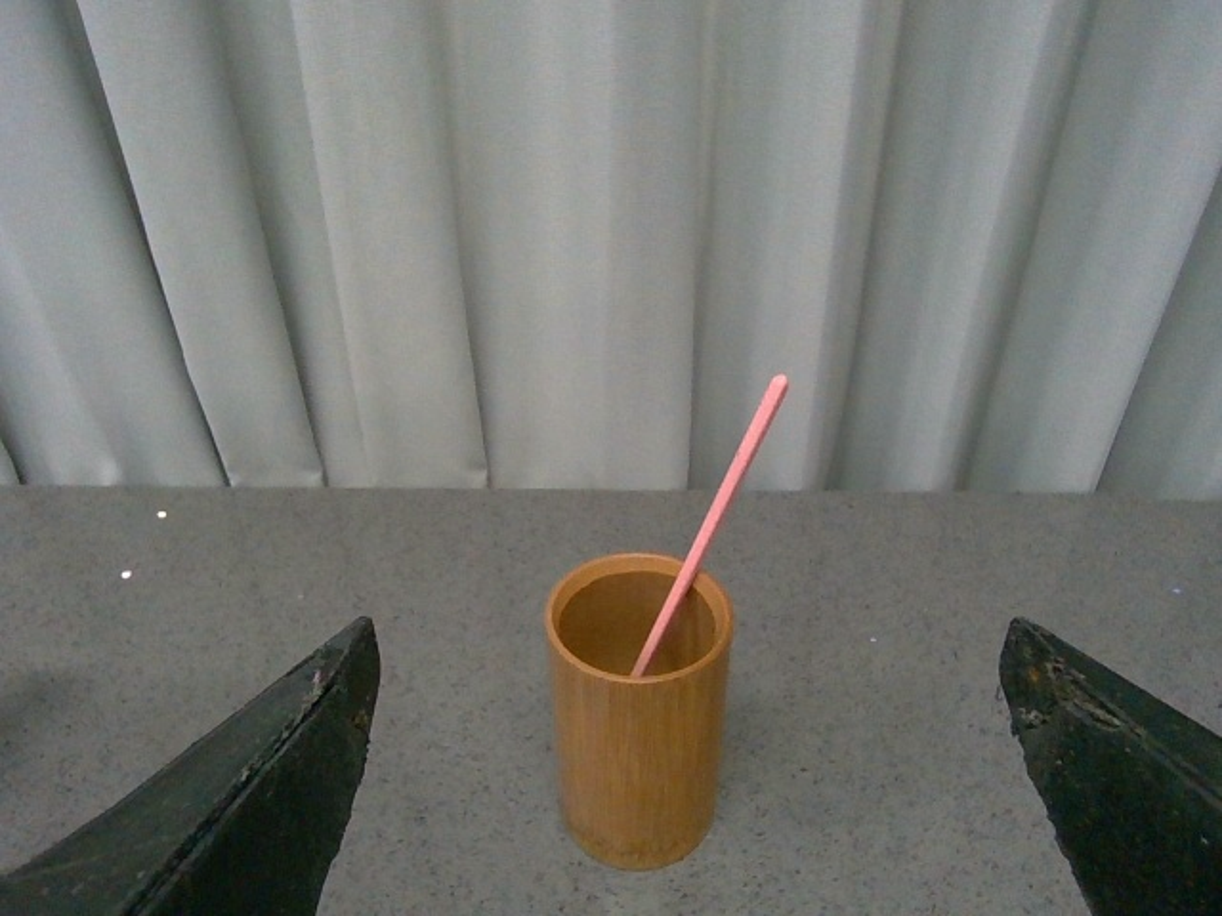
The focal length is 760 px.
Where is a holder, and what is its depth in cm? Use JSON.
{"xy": [642, 737], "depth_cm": 30.8}
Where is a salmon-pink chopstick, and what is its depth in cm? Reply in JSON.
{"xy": [713, 520], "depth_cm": 33.6}
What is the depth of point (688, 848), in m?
0.361
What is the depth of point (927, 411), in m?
0.620
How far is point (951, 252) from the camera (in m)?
0.559
